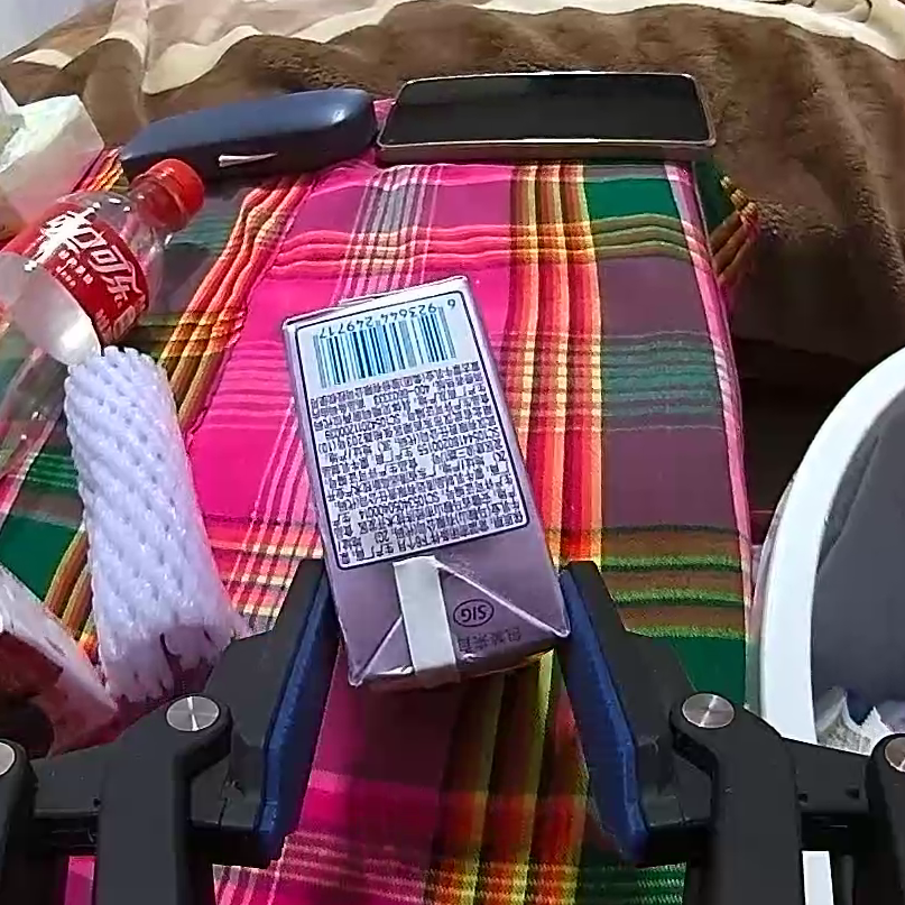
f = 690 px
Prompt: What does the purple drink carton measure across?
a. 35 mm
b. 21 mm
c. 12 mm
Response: a

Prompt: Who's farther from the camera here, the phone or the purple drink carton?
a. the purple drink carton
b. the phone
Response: b

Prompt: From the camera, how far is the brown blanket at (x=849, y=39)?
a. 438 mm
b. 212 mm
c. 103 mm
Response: a

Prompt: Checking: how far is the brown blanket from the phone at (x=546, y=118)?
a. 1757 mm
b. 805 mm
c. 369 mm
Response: c

